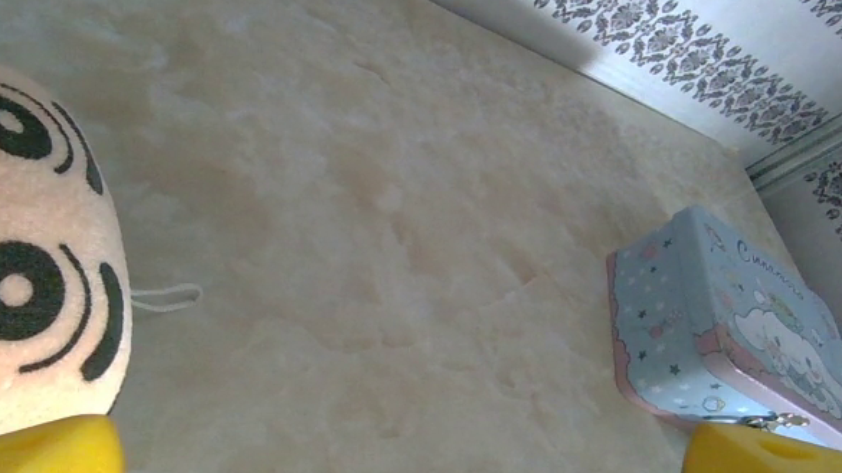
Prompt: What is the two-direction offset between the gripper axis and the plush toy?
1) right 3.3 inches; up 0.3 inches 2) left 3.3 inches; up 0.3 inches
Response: 2

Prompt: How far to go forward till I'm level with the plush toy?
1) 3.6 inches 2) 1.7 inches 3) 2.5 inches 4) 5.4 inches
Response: 2

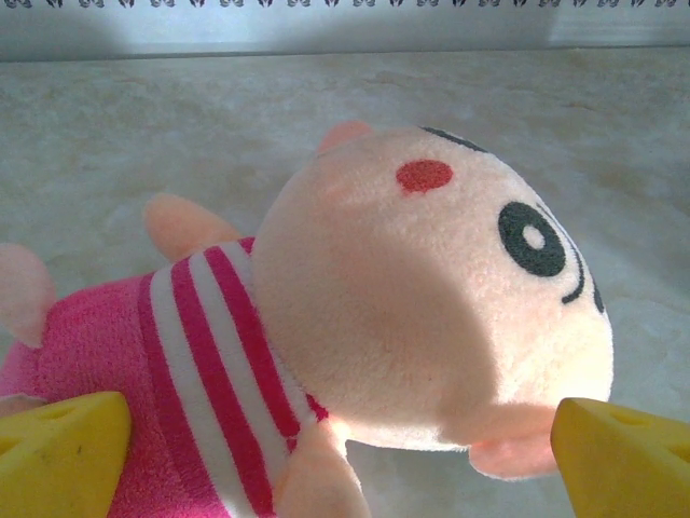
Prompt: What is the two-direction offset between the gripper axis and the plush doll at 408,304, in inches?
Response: Right 0.6 inches; up 0.7 inches

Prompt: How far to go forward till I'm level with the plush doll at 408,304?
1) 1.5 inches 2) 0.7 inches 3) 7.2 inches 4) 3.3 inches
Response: 2

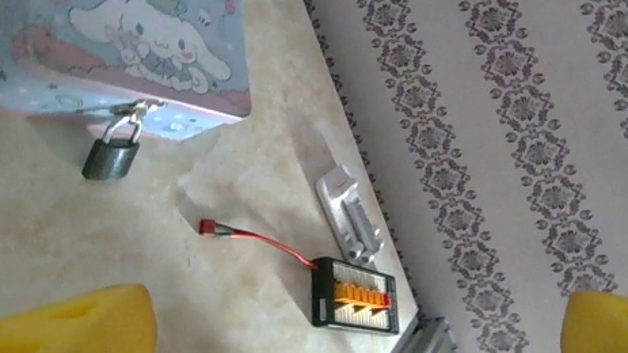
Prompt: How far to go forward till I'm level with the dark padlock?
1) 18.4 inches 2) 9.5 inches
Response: 2

